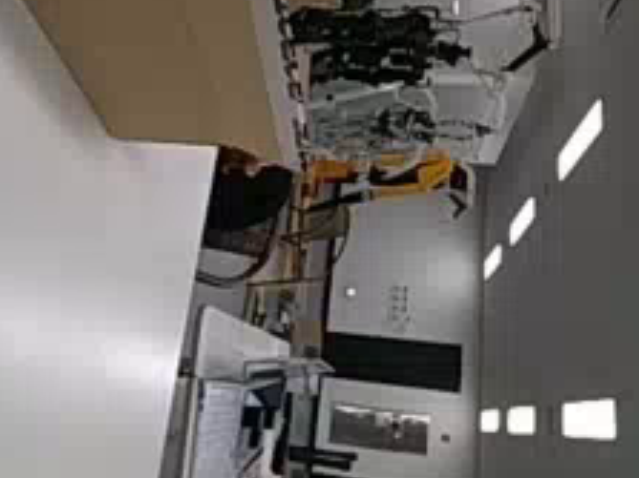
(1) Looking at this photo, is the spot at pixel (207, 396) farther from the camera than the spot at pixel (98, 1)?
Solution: yes
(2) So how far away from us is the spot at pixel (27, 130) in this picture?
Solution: From the viewpoint of this photo, the spot at pixel (27, 130) is 0.397 metres away.
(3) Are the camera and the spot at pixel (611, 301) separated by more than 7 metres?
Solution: no
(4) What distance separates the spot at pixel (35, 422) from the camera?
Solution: In this image, the depth of the spot at pixel (35, 422) is roughly 0.442 metres.
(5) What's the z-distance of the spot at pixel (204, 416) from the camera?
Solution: The z-distance from the camera to the spot at pixel (204, 416) is 1.227 metres.
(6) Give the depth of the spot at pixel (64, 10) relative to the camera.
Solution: The z-distance from the camera to the spot at pixel (64, 10) is 0.373 metres.
